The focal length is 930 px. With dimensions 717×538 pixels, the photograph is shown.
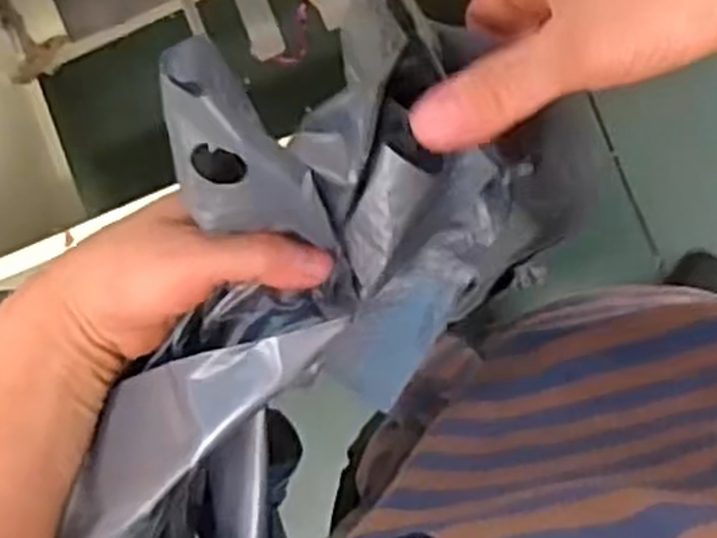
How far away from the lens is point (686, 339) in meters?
0.362

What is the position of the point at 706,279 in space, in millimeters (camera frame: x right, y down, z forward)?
(455, 12, 1230)

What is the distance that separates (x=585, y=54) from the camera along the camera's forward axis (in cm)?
25.8

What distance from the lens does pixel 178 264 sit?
0.345m

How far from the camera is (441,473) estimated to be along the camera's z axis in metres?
0.333

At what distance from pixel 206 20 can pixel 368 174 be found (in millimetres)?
638

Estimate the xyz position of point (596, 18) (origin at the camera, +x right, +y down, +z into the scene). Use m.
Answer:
(0.066, -0.070, 0.256)

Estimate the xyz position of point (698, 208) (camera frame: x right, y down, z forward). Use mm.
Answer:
(439, -81, 1210)

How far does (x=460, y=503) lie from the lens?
12.11 inches

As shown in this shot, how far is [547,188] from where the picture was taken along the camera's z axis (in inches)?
48.96

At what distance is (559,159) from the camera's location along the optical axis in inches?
48.61

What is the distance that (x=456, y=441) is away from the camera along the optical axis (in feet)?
1.167

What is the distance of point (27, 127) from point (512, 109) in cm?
108.0

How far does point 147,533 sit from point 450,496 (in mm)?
137

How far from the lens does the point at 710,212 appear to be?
3.947 feet

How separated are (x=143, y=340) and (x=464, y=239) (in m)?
0.135
